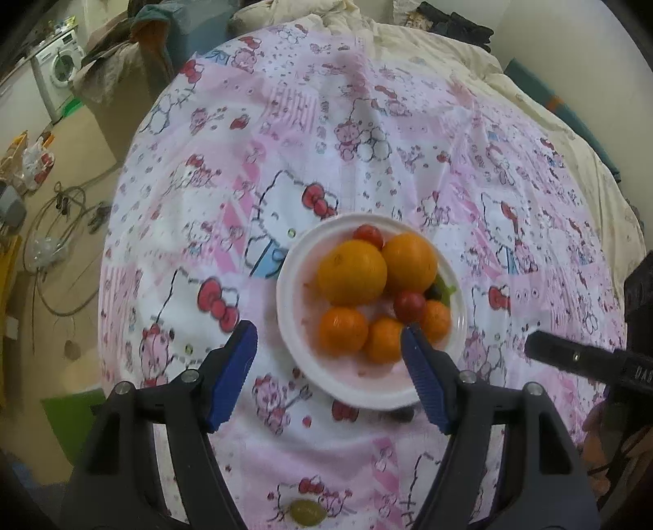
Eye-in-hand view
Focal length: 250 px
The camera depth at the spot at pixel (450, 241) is 29.6 centimeters.
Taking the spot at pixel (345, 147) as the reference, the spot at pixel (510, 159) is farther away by 8.6 centimeters.
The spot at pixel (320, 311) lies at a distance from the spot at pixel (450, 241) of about 19.0 centimeters.
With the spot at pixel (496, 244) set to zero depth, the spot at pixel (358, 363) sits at -8.1 centimeters.
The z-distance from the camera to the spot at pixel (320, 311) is 23.1 centimeters.
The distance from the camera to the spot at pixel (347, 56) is 39.2 centimeters.
